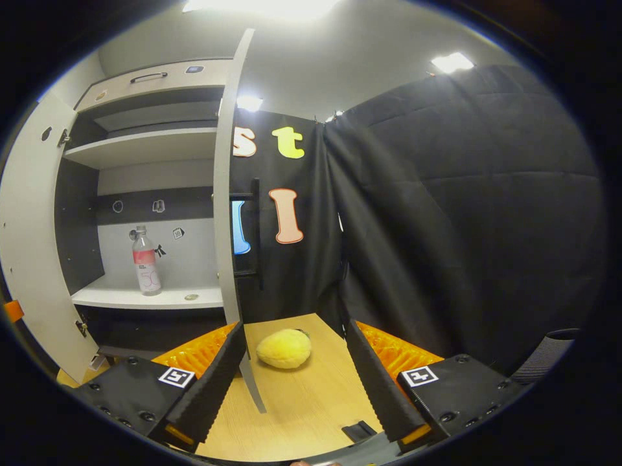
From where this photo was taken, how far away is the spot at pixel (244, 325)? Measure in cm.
85.5 cm
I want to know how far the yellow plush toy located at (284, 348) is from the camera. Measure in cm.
54.4 cm
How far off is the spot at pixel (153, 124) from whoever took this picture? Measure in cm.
37.8 cm
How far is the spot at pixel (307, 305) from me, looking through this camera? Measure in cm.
105.5 cm
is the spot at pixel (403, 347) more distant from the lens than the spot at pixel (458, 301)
no
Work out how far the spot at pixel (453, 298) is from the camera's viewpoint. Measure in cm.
62.3 cm
